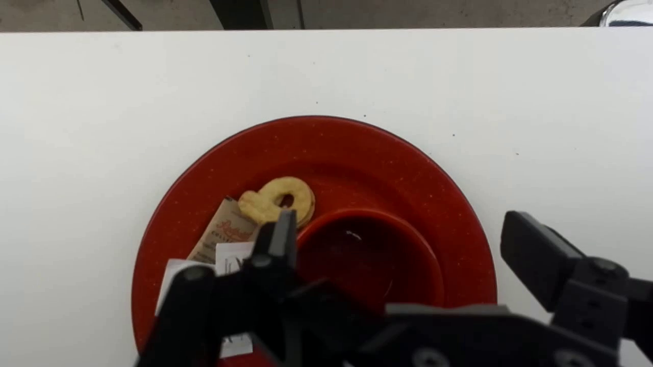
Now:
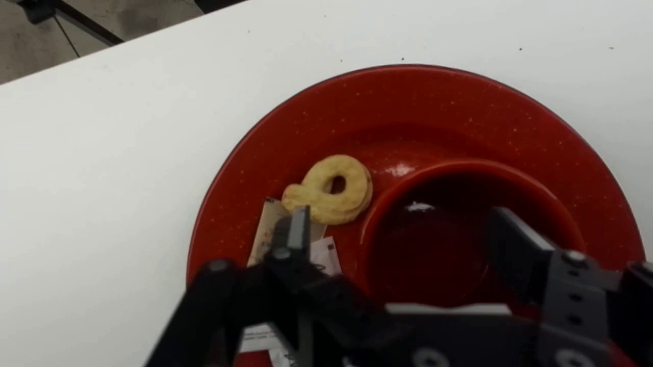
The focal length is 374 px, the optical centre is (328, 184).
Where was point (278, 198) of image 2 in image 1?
[236, 198]
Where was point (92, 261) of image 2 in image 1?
[55, 209]
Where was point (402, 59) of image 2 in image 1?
[364, 116]
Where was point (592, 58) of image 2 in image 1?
[500, 158]
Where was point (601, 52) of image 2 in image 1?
[508, 155]
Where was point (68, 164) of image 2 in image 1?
[57, 120]
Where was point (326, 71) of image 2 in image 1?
[302, 107]
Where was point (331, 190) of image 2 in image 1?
[280, 204]
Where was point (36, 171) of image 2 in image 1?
[25, 117]
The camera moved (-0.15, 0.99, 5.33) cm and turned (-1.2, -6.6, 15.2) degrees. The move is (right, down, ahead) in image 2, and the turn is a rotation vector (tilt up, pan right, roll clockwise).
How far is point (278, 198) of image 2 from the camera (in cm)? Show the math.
Same point in image 1: (236, 198)
Lens distortion: small
Without the rotation = (236, 198) rotated by (1.2, 6.6, -15.2) degrees = (286, 208)
Shift in y = 208 - 198 = 10 px
Pixels from centre = 208 - 184 = 24 px
Depth = (focal length * move down - pixels from centre * move ahead) / shift = (374 * 0.99 - 24 * 5.33) / 10 = (370.26 - 127.92) / 10 = 242.34 / 10 = 24.2 cm
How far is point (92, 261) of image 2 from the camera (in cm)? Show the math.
Same point in image 1: (55, 209)
Lens distortion: small
Without the rotation = (55, 209) rotated by (1.2, 6.6, -15.2) degrees = (130, 260)
Shift in x = 130 - 92 = 38 px
Pixels from centre = 130 - 328 = -198 px
Depth = (focal length * move right - pixels from centre * move ahead) / shift = (374 * (-0.15) - (-198) * 5.33) / 38 = (-56.1 - (-1055.34)) / 38 = 999.24 / 38 = 26.3 cm
